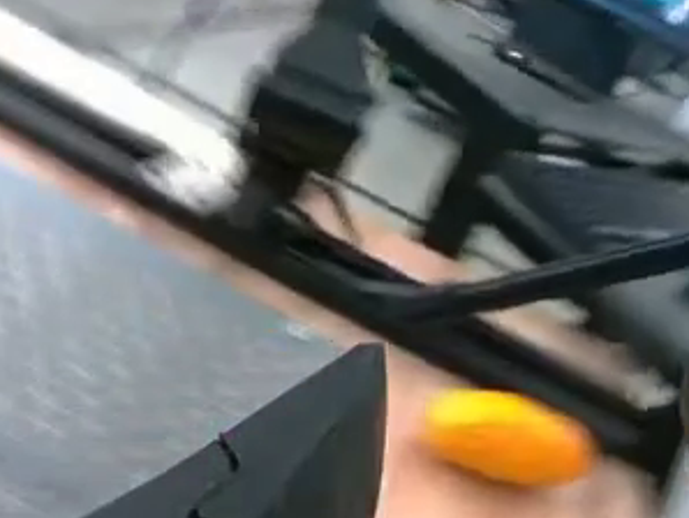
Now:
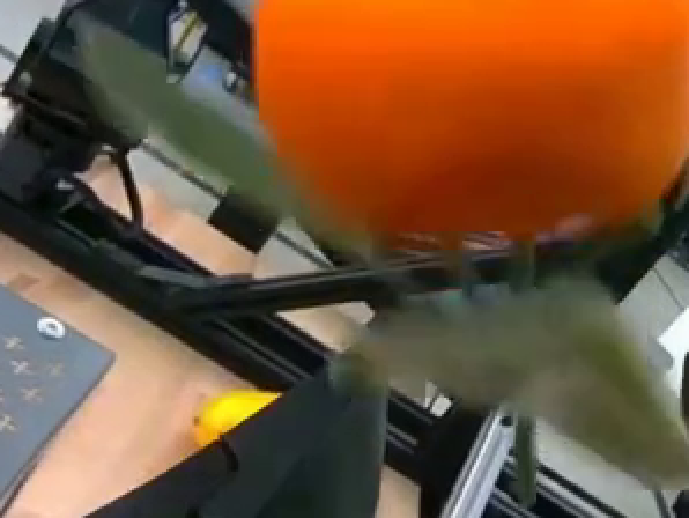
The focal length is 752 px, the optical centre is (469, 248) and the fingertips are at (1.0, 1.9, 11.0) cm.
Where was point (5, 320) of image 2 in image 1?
[254, 328]
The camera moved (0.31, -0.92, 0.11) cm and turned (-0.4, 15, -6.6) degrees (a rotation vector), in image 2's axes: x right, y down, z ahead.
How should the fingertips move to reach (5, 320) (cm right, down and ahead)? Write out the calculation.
Match in image 1: (254, 328)
Lens distortion: small
With the camera's turn undone = (254, 328) rotated by (0.4, -15, 6.6) degrees = (10, 292)
Disparity in y = 292 − 320 = -28 px
Pixels from centre = 292 − 248 = 44 px
Depth = (focal length × move down − pixels from centre × move ahead) / disparity = (752 × (-0.92) − 44 × 0.11) / (-28) = (-691.84 − 4.84) / (-28) = -696.68 / (-28) = 24.9 cm
Right of the camera = (x − centre x) × depth / focal length = (5 − 469) × 24.9 / 752 = -15.4 cm
Down from the camera = (y − centre y) × depth / focal length = (320 − 248) × 24.9 / 752 = 2.4 cm
From the fingertips = (right, down, depth) − fingertips = (-15.4, 2.4, 24.9) − (1.0, 1.9, 11.0) = (-16.4, 0.5, 13.9) cm
If I closed now, would that point be between the fingertips? no
